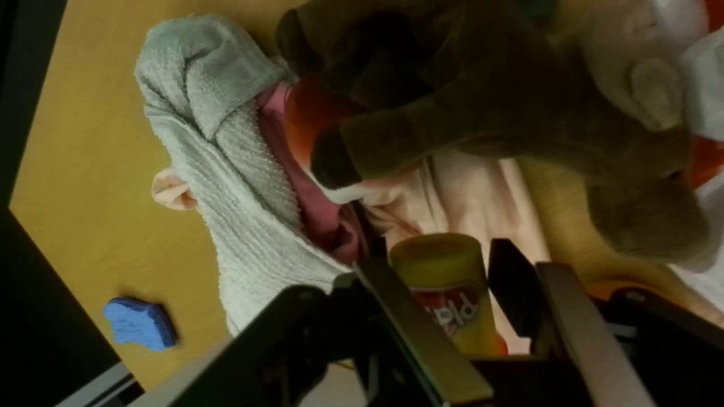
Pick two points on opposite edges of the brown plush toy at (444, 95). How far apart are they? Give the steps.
Actual size ≈ 18.0 cm
Edges: (287, 60), (688, 149)
Size in pixels = √((688 - 287)² + (149 - 60)²) = 411 px
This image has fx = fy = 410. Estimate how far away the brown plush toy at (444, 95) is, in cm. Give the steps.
Distance from the camera = focal length × actual size / size in pixels = 410 × 18.0 / 411 = 18.0 cm
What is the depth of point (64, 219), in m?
0.61
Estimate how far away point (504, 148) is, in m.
0.18
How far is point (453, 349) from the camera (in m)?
0.09
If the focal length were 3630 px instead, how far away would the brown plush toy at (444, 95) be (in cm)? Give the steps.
Distance from the camera = focal length × actual size / size in pixels = 3630 × 18.0 / 411 = 159.0 cm
